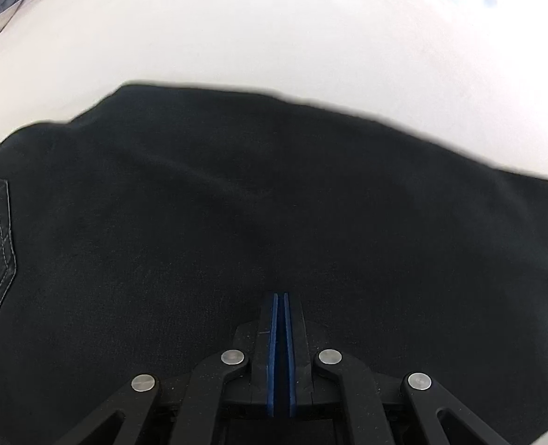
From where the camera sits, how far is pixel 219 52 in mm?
318

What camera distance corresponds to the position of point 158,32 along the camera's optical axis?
324 millimetres

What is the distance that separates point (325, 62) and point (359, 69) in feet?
0.14

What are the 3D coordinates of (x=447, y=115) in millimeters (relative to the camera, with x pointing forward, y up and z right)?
(299, 136, 216)

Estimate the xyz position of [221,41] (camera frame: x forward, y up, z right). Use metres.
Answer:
(0.318, 0.234, -0.069)

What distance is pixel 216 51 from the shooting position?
1.044 ft

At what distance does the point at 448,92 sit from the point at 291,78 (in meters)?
0.20

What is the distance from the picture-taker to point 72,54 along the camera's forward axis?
0.33m

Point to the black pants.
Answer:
(241, 215)

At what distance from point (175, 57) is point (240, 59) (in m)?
0.09

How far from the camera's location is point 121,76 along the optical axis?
31.9 centimetres

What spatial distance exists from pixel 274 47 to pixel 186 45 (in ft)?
0.38

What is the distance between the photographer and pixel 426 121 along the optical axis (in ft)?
0.99

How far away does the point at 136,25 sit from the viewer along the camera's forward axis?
0.33m

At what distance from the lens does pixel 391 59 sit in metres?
0.30
